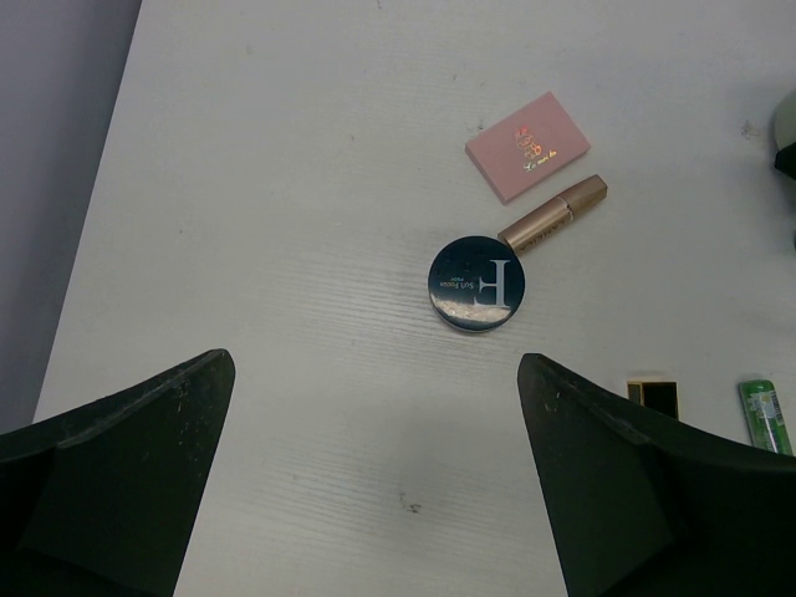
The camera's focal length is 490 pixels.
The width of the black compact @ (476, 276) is 0.06 m.
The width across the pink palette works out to 0.05 m.
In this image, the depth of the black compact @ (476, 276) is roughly 0.32 m.
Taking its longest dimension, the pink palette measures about 0.07 m.
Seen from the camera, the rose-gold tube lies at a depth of 0.33 m.
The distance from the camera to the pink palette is 0.35 m.
